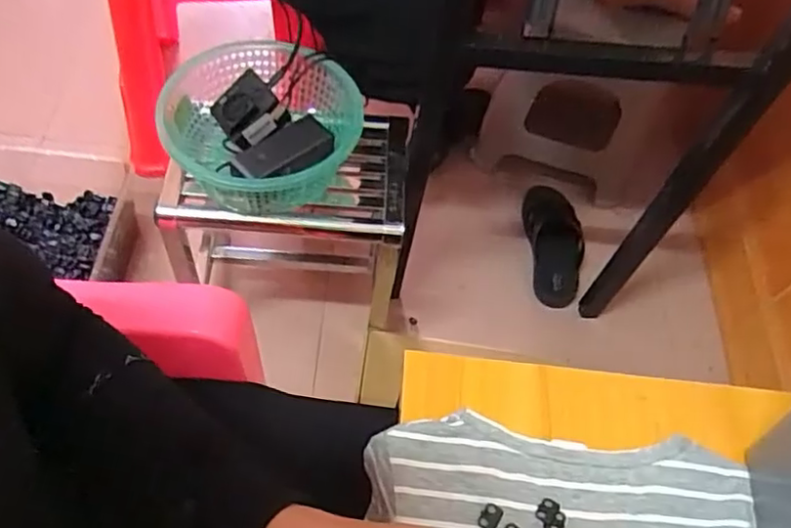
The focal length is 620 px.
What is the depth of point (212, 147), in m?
0.72
